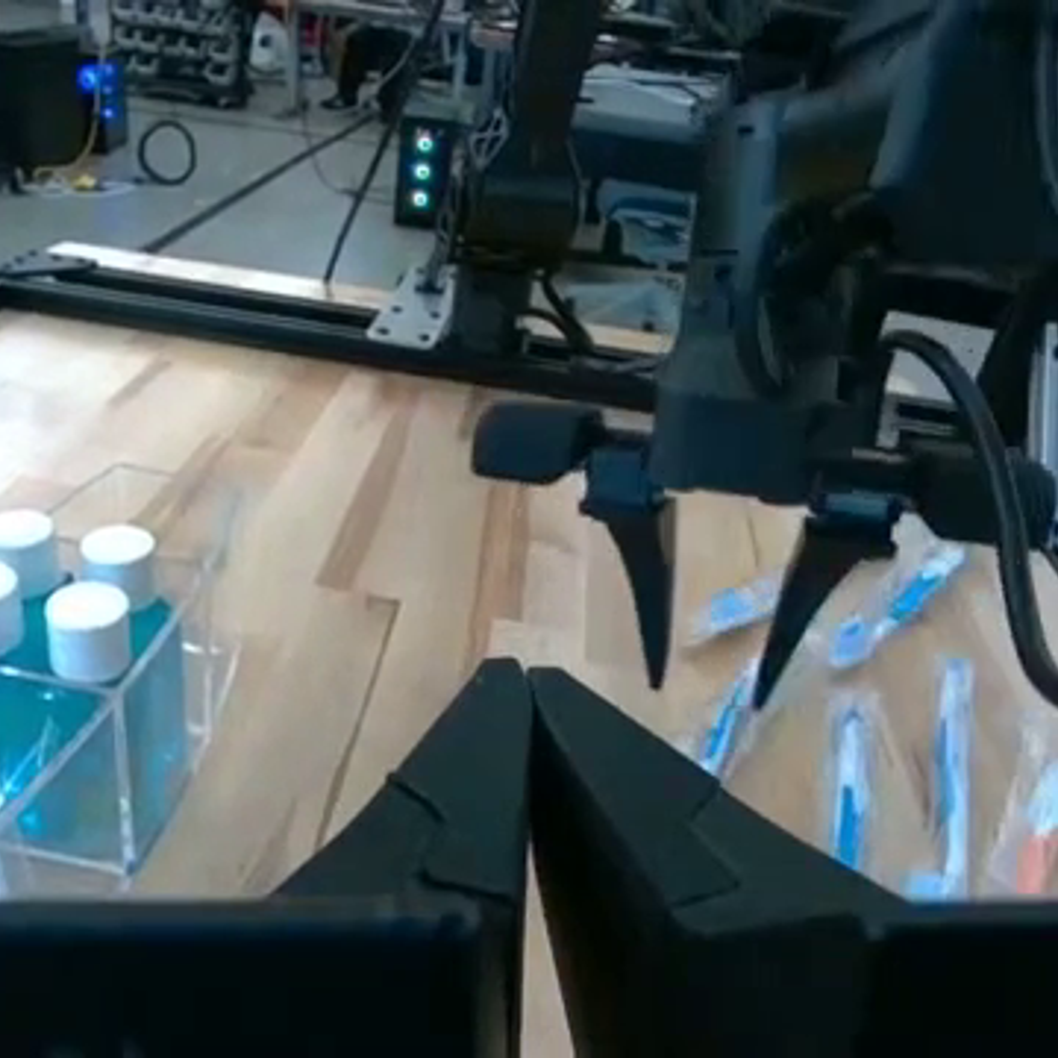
Query: Which side of the white lid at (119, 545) would you tap to send it away from the middle of the picture, right or left?
Result: Right.
Query: Turning the image 90 degrees counterclockwise, in which half would the white lid land, top or bottom?
Result: Bottom.
Query: If the white cap at (86, 612) were shoved to the left across the picture, would it head toward the edge or the middle?
Result: The edge.
